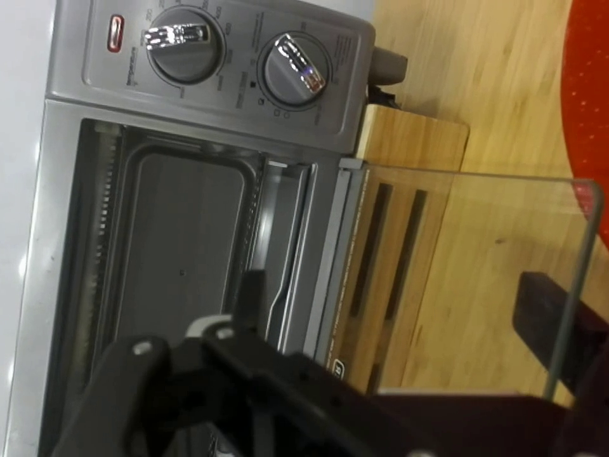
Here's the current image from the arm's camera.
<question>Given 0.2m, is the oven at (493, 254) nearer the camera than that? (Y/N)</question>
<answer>N</answer>
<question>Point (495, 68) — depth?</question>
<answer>That's 257mm.</answer>
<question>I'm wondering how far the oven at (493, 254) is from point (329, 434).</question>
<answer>Roughly 184mm.</answer>
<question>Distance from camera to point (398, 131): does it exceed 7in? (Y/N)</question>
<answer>Y</answer>
